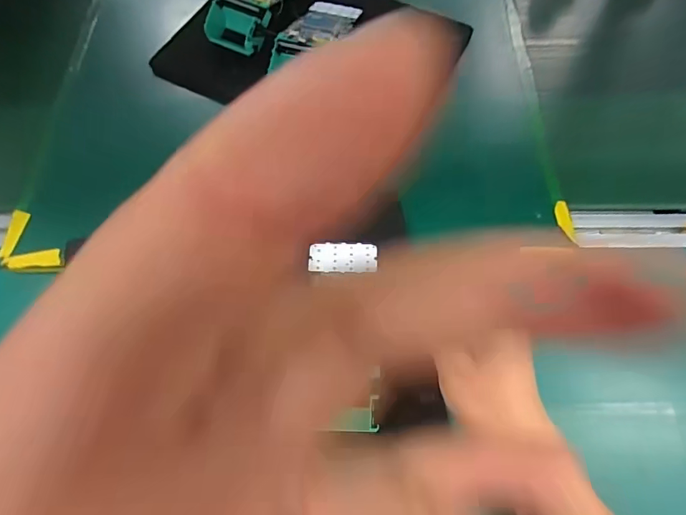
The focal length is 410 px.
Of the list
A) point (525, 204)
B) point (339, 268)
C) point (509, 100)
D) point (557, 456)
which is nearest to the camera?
point (557, 456)

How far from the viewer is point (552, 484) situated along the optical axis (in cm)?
24.3

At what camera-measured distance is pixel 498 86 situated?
19.52 inches

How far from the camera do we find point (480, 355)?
0.255m

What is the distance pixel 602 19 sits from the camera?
0.658 meters

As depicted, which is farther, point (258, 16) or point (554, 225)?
point (258, 16)

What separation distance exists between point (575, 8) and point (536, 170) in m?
0.390

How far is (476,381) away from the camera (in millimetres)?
254

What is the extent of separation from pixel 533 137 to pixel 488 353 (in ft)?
1.064

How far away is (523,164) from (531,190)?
0.036m

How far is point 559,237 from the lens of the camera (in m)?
0.407

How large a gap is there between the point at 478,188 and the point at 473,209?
2.9cm

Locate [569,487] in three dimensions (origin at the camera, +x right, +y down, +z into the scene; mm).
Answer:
(136, 138, 244)

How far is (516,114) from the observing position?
483 millimetres

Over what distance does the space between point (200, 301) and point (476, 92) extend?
436mm

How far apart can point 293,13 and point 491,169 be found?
0.335m

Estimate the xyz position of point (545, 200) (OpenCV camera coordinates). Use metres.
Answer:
(0.217, -0.061, 0.436)

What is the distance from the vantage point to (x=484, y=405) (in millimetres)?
251

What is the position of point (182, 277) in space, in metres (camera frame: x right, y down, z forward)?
(-0.077, 0.009, 0.196)

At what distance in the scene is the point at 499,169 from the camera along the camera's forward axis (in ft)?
1.484

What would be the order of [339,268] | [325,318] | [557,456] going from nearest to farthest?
[325,318] < [557,456] < [339,268]

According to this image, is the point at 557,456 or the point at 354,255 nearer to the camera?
the point at 557,456

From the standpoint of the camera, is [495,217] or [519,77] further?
[519,77]
